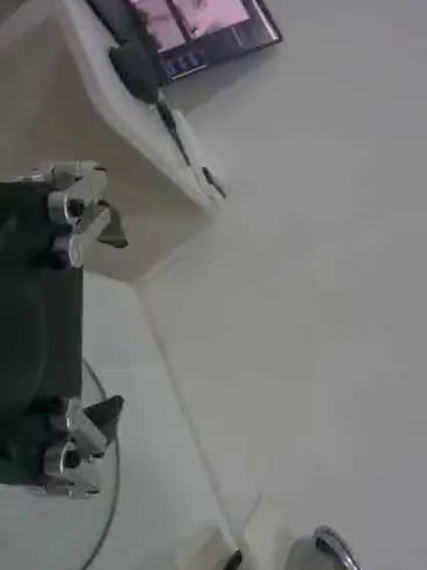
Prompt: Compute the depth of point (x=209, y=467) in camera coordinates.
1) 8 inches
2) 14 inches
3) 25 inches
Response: 3) 25 inches

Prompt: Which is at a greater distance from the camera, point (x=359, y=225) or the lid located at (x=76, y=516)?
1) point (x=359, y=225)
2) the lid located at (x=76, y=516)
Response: 1) point (x=359, y=225)

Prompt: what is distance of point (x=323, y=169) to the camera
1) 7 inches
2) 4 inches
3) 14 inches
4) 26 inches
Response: 4) 26 inches

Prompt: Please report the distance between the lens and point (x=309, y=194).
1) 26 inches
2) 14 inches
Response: 1) 26 inches

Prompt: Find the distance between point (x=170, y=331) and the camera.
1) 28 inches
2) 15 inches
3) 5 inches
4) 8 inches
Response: 1) 28 inches

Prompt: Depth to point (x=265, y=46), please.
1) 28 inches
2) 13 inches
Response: 1) 28 inches

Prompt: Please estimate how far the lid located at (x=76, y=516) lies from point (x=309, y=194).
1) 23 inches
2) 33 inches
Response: 1) 23 inches

